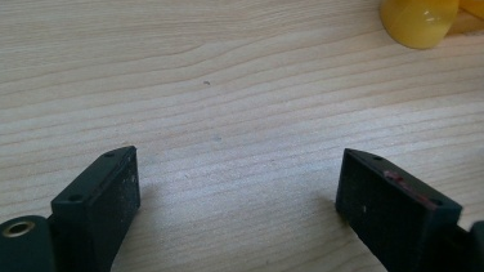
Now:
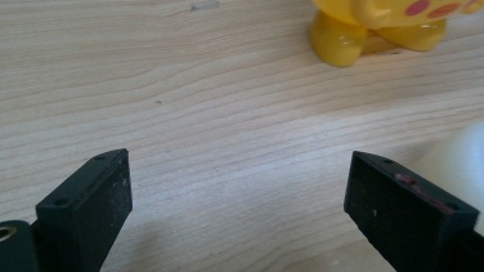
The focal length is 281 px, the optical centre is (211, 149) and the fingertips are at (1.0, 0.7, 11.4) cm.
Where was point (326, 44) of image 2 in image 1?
[403, 21]
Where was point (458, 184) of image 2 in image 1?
out of view
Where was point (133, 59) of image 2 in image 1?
[178, 35]
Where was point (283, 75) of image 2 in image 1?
[350, 57]
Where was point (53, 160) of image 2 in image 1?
[91, 142]
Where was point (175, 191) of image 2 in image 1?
[226, 185]
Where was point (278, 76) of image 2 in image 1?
[344, 58]
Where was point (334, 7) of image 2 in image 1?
out of view
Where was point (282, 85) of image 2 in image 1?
[349, 69]
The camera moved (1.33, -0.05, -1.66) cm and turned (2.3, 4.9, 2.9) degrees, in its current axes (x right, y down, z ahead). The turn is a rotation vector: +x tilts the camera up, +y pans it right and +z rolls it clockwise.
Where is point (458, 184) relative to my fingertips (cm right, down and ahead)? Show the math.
Same point in image 1: out of view, so can't triangulate
Depth by eye: about 11.2 cm
Right of the camera: about 10.0 cm
Down from the camera: about 1.4 cm
Offset = (right, down, depth) - fingertips = (10.0, 1.4, 11.2) - (1.0, 0.7, 11.4) = (9.0, 0.7, -0.2) cm
Between the fingers? no
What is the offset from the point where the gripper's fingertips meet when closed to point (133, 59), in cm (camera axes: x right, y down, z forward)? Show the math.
Same point in image 1: (178, 35)
Lens distortion: small
With the camera's turn undone = (178, 35) rotated by (-2.3, -4.9, -2.9) degrees = (149, 49)
Parallax in x = 149 - 133 = 16 px
Pixels from centre = 149 - 211 = -62 px
Depth = (focal length * move right - pixels from centre * move ahead) / parallax = (281 * 1.33 - (-62) * (-1.66)) / 16 = (373.73 - 102.92) / 16 = 270.81 / 16 = 16.9 cm
Right of the camera = (x - centre x) * depth / focal length = (133 - 211) * 16.9 / 281 = -4.7 cm
Down from the camera = (y - centre y) * depth / focal length = (59 - 149) * 16.9 / 281 = -5.4 cm
Offset = (right, down, depth) - fingertips = (-4.7, -5.4, 16.9) - (1.0, 0.7, 11.4) = (-5.7, -6.1, 5.5) cm
Between the fingers? no
